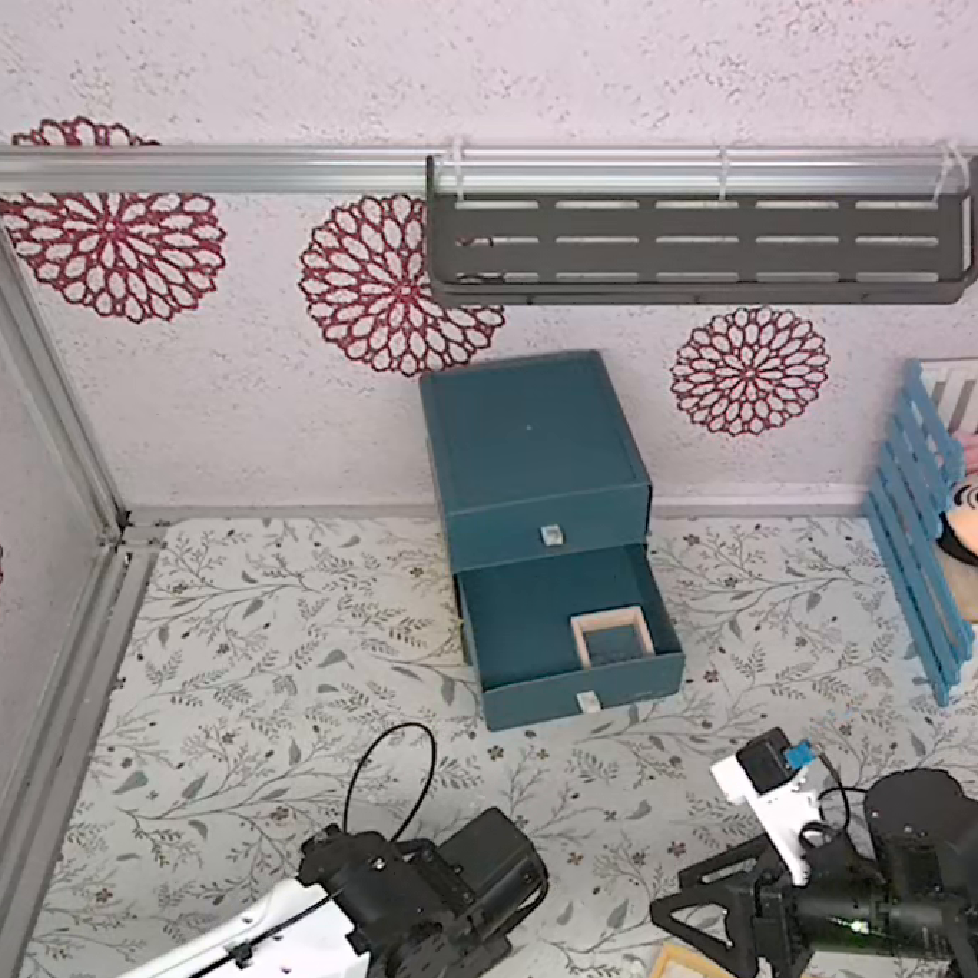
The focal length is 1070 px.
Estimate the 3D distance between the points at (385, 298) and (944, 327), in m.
0.580
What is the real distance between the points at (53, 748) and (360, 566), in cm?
36.2
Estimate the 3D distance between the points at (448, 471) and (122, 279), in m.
0.395
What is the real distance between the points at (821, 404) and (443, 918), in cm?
81.1
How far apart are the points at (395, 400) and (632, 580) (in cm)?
33.5
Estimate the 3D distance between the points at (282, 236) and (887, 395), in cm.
64.3
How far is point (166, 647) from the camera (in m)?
1.123
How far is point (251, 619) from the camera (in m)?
1.150
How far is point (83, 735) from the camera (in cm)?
107.5
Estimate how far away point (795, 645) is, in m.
1.124
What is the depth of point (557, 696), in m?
0.943
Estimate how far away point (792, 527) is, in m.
1.232
